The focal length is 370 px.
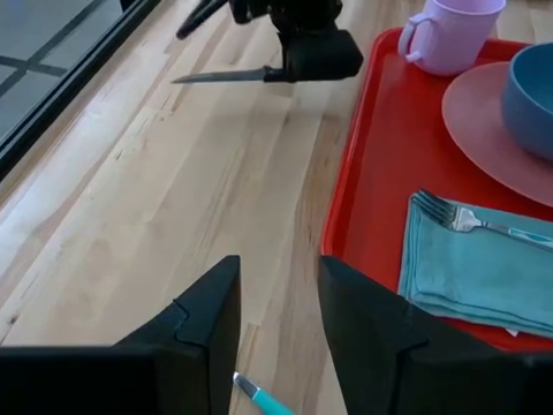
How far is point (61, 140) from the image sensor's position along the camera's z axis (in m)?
0.424

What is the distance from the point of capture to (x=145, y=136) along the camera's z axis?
434mm

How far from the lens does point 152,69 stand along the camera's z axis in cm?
51.0

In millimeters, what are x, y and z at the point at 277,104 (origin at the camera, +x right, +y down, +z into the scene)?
(0, -131, 476)

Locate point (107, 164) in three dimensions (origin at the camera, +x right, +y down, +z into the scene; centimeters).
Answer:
(-19.0, -4.9, 40.6)

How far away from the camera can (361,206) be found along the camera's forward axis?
38.3 cm

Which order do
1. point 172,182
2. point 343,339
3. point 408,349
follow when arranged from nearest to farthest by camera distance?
point 408,349
point 343,339
point 172,182

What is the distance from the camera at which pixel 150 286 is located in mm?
326

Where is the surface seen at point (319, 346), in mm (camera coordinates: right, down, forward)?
(34, 112, 303)

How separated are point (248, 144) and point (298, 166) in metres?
0.066

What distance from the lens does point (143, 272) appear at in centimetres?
33.3

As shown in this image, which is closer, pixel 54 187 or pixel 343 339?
pixel 343 339

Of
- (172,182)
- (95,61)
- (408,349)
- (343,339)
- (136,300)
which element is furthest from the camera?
(95,61)

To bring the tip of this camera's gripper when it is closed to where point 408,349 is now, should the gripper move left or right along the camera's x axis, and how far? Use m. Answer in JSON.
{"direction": "right", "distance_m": 0.020}

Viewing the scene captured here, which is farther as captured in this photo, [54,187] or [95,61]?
[95,61]

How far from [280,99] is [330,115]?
6.7 centimetres

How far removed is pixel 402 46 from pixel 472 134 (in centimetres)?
14.4

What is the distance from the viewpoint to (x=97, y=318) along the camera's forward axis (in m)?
0.306

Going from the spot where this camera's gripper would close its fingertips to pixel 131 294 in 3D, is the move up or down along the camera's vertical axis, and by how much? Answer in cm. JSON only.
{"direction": "down", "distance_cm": 5.7}

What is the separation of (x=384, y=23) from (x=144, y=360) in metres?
0.659

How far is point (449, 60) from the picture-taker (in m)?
0.486

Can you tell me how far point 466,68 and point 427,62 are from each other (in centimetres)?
5.2

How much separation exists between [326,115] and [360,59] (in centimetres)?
11.8

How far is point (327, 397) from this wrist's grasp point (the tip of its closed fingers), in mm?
214

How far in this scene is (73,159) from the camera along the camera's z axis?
407 millimetres

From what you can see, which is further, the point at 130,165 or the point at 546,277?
the point at 130,165

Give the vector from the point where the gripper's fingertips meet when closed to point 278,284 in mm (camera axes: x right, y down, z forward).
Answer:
(-1, 48, 223)
